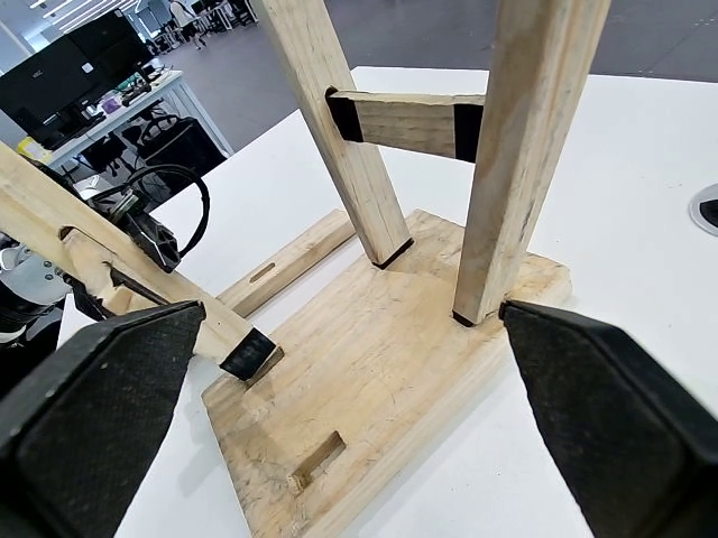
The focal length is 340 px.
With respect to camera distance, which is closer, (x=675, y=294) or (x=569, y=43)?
(x=569, y=43)

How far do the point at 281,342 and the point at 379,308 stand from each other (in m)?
0.083

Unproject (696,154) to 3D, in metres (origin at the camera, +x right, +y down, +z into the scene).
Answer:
(0.239, -0.096, 0.235)

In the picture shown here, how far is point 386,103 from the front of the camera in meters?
0.174

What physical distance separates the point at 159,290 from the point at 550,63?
23.4 centimetres

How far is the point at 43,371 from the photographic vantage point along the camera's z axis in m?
0.056

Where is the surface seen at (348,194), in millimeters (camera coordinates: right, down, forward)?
(-4, -68, 237)

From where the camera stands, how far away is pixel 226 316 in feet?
0.820

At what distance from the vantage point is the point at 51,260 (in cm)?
19.9

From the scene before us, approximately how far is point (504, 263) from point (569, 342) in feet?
0.339

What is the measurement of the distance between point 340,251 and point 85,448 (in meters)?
0.282

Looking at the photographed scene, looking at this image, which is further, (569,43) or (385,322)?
(385,322)

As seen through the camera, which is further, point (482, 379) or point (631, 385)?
point (482, 379)

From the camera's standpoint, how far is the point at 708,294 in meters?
0.180

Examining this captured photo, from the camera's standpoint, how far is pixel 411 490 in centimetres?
17.7

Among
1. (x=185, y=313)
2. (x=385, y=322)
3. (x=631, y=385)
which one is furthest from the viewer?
(x=385, y=322)

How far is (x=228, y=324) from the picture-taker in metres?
0.248

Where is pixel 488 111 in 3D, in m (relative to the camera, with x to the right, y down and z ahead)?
(0.047, -0.063, 0.120)

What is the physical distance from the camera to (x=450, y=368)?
0.190 m

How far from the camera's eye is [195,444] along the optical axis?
0.262 m

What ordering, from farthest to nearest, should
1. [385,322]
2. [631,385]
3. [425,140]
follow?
[385,322], [425,140], [631,385]

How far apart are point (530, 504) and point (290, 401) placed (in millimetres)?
141

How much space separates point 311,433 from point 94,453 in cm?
14.9
